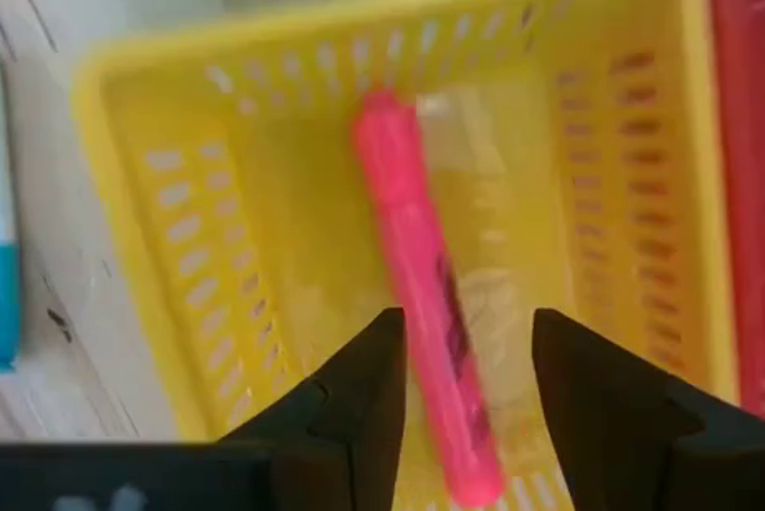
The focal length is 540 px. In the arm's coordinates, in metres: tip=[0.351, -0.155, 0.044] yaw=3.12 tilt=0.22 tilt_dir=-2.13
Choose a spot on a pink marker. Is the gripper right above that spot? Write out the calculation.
Pink marker: pixel (389, 126)
Where the gripper would land: (443, 281)
Gap right in the picture ≈ -0.014 m
Gap up in the picture ≈ 0.041 m
Picture right, in the arm's axes = (cos(yaw), sin(yaw)) = (cos(3.12), sin(3.12)) = (-1.000, 0.022)
Picture up, in the arm's axes = (-sin(yaw), cos(yaw)) = (-0.022, -1.000)
Move = gap right * picture right + gap up * picture up = -0.014 * (-1.000, 0.022) + 0.041 * (-0.022, -1.000) = (0.013, -0.041) m
Target = tip + move = (0.351, -0.155) + (0.013, -0.041) = (0.364, -0.196) m
Distance to move = sqrt(0.013^2 + (-0.041)^2) = 0.043 m
Lined up (within 0.02 m)? 0.043 >= 0.02, so no
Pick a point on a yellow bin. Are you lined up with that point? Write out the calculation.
Yellow bin: pixel (542, 52)
Where the gripper would land: (443, 281)
Gap right in the picture ≈ 0.027 m
Gap up in the picture ≈ 0.061 m
Picture right, in the arm's axes = (cos(yaw), sin(yaw)) = (cos(3.12), sin(3.12)) = (-1.000, 0.022)
Picture up, in the arm's axes = (-sin(yaw), cos(yaw)) = (-0.022, -1.000)
Move = gap right * picture right + gap up * picture up = 0.027 * (-1.000, 0.022) + 0.061 * (-0.022, -1.000) = (-0.028, -0.060) m
Target = tip + move = (0.351, -0.155) + (-0.028, -0.060) = (0.323, -0.215) m
Distance to move = sqrt((-0.028)^2 + (-0.060)^2) = 0.066 m
Lined up (within 0.02 m)? 0.066 >= 0.02, so no
